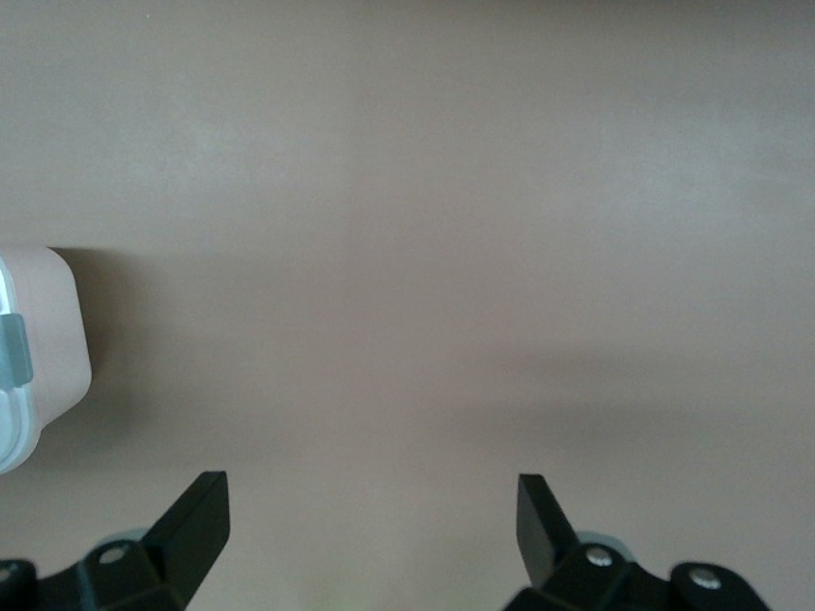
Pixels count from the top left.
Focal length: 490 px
- tool tip to the lid, distance please
- 44.8 cm
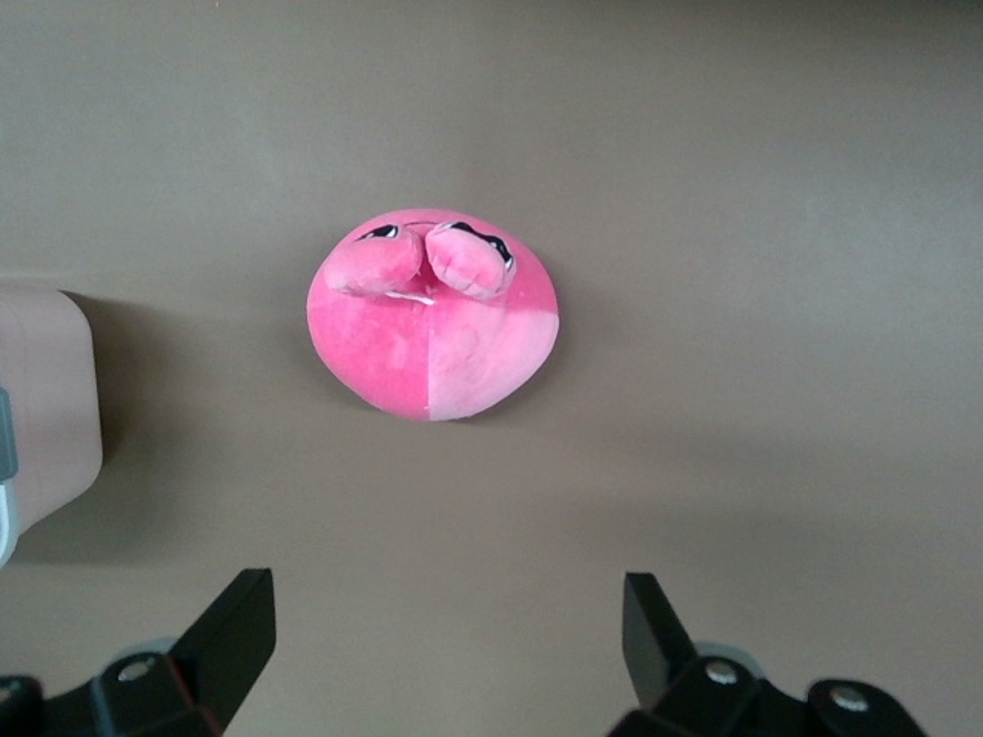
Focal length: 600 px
- tool tip to the toy at (432, 307), distance please
- 23.9 cm
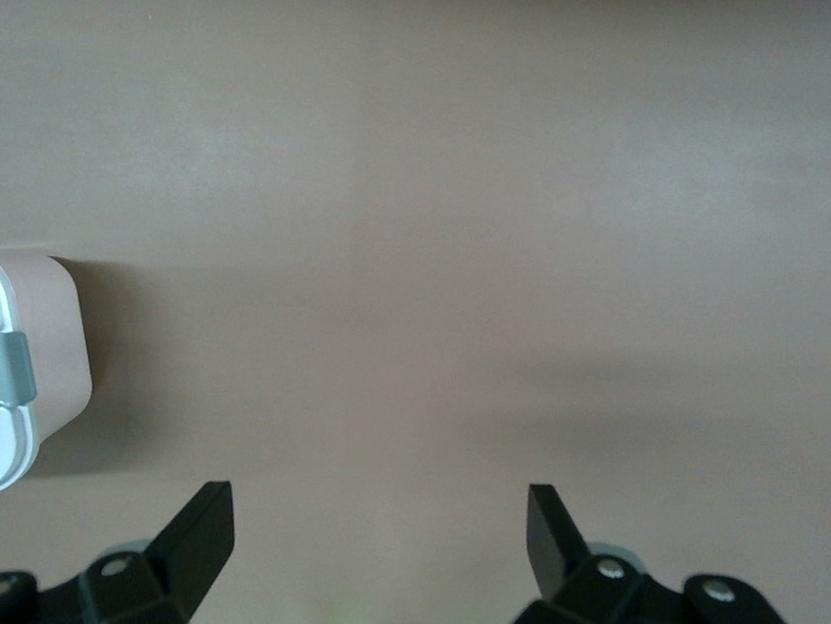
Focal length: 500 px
- tool tip to the lid at (18, 423), distance please
- 44.9 cm
